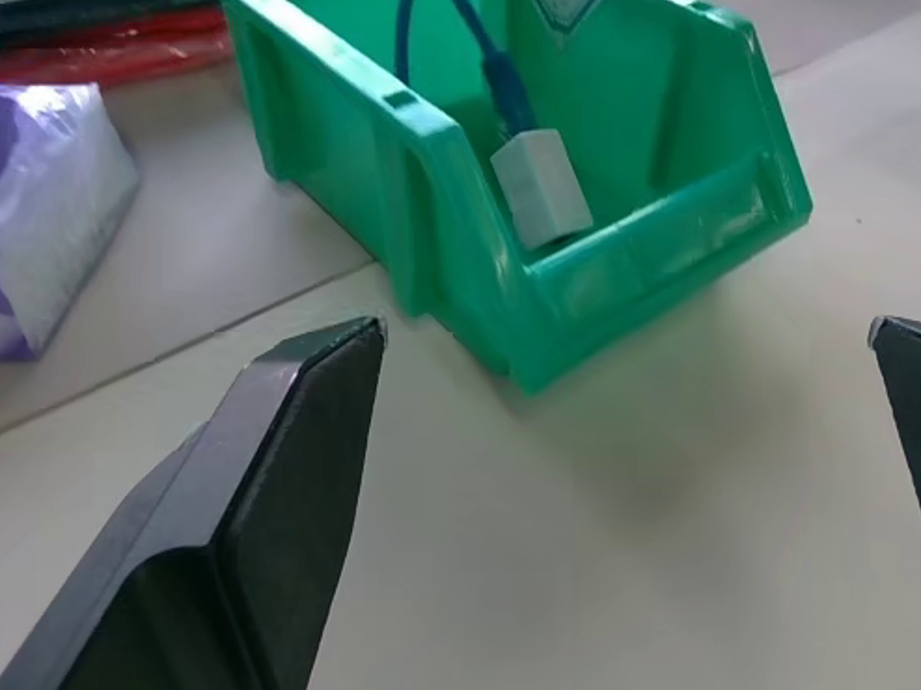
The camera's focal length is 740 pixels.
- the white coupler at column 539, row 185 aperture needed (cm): 2.4
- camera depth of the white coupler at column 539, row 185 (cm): 24.7
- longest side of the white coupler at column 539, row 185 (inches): 1.5
